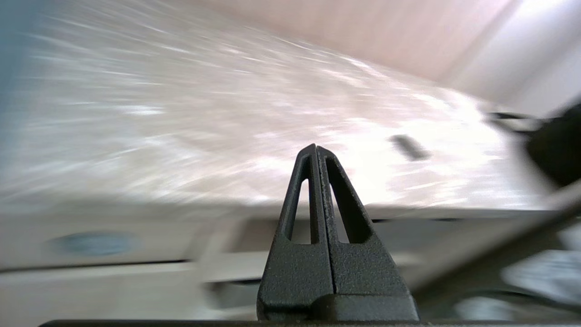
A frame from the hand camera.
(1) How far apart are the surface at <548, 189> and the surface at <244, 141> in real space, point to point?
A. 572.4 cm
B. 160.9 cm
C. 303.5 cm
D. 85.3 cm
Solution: D. 85.3 cm
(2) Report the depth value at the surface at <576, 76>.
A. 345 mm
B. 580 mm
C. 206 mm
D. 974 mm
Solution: D. 974 mm
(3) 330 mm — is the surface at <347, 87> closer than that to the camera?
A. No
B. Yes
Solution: A. No
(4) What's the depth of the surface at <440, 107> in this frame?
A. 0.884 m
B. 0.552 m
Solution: A. 0.884 m
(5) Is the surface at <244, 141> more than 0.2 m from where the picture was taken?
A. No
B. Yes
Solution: B. Yes
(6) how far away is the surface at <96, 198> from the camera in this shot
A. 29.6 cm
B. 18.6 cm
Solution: A. 29.6 cm
